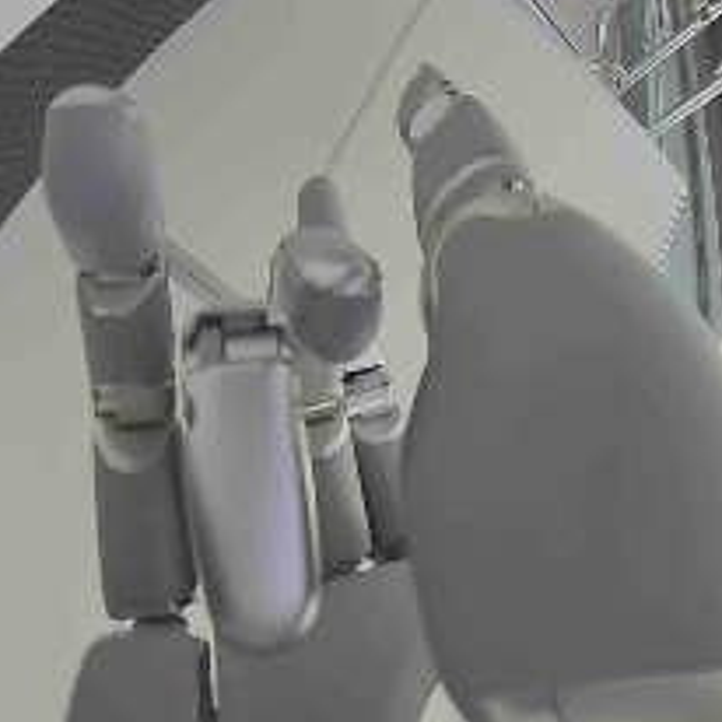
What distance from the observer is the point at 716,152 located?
6.548 feet

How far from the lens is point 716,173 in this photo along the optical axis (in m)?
1.960

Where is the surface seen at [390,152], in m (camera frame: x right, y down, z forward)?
(0.056, -0.350, 0.955)

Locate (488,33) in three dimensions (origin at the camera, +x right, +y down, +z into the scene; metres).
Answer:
(0.294, -0.635, 0.995)

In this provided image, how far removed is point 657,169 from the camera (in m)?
1.131

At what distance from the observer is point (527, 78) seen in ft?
3.369

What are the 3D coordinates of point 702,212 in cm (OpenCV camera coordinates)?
(174.5, -57.8, 194.4)

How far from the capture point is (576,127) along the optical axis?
1.065 m

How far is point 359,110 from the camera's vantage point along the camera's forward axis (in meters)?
0.937

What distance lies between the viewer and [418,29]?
0.970 meters

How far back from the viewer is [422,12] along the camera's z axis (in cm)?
96.3

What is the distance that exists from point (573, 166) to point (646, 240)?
1.030 feet

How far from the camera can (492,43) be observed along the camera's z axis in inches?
39.42
